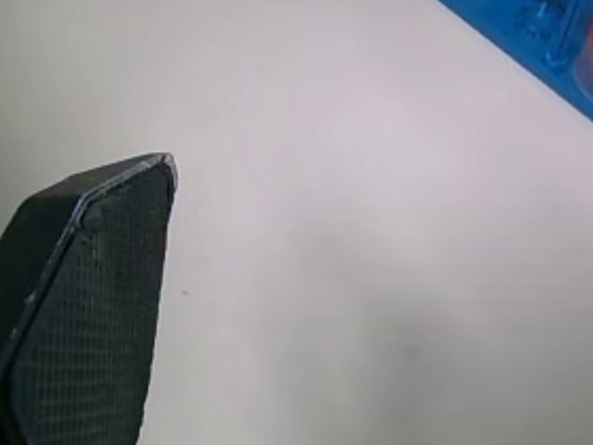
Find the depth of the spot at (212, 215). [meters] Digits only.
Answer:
0.226
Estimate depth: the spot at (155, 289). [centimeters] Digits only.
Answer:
9.9
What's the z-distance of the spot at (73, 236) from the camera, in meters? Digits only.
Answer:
0.076
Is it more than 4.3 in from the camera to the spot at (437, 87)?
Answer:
yes
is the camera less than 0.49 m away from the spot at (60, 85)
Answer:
yes
